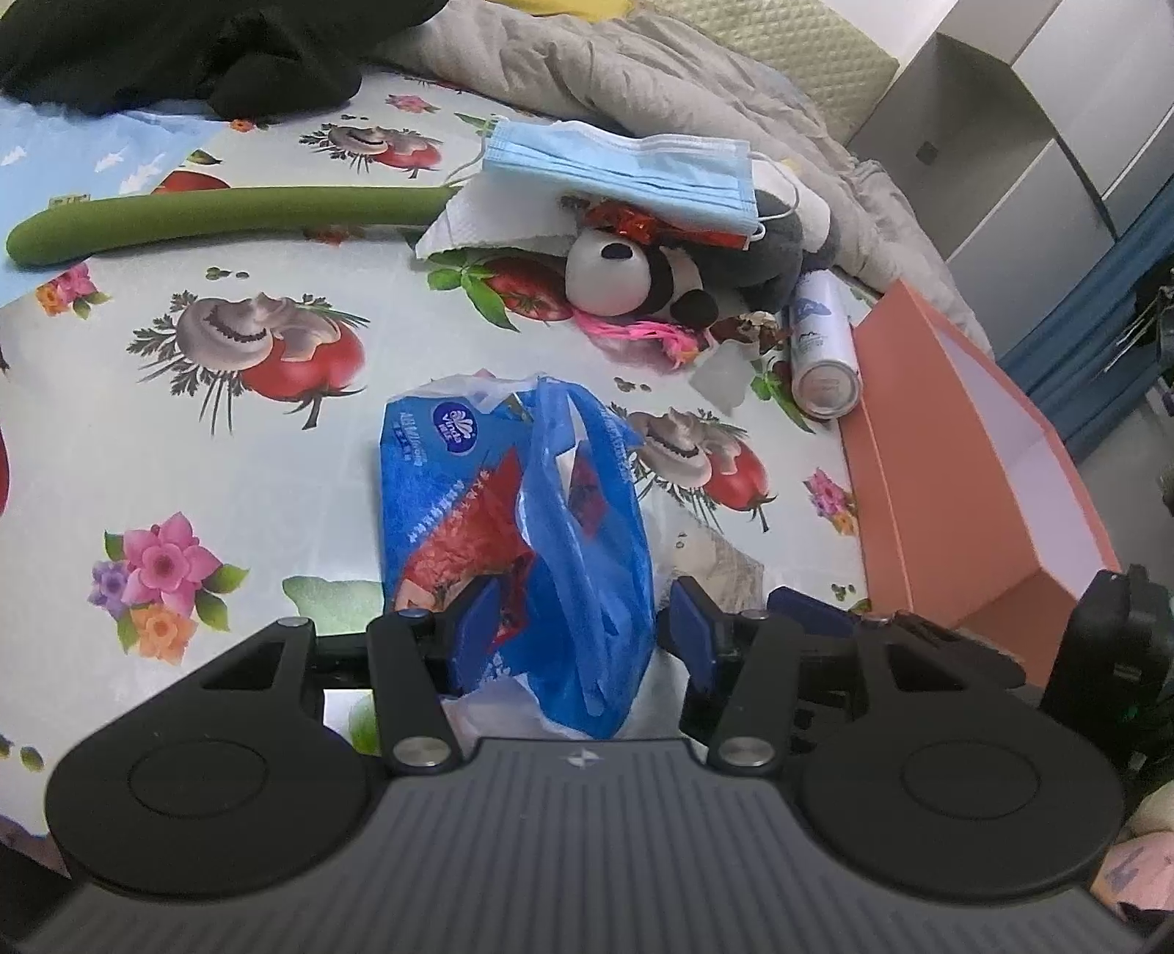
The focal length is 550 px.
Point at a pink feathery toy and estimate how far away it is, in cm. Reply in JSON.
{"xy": [637, 343], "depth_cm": 37.2}
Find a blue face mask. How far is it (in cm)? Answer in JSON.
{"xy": [690, 180], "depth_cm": 33.0}
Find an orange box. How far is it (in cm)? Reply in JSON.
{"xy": [984, 534], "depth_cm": 25.0}
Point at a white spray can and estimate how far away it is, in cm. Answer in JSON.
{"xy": [825, 369], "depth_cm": 40.5}
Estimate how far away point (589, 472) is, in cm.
16.9
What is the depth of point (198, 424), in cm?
19.2
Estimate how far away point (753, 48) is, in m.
1.451
